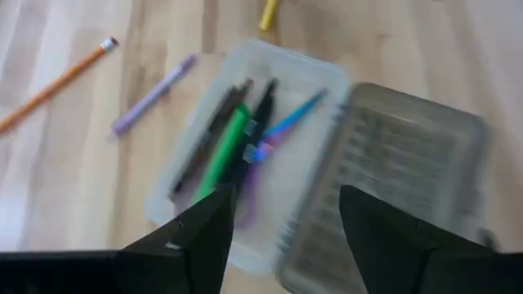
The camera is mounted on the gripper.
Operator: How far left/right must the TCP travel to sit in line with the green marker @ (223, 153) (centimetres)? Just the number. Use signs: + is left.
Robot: +5.2
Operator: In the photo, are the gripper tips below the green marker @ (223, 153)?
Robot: yes
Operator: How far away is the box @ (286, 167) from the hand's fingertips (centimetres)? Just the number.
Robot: 17.6
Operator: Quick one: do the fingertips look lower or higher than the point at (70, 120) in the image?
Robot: lower
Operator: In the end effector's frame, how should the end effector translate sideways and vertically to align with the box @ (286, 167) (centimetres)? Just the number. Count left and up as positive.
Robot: [-1.4, -5.9]
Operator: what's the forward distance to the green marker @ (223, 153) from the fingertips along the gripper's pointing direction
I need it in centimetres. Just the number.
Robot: 16.1
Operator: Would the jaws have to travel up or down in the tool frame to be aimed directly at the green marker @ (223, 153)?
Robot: down
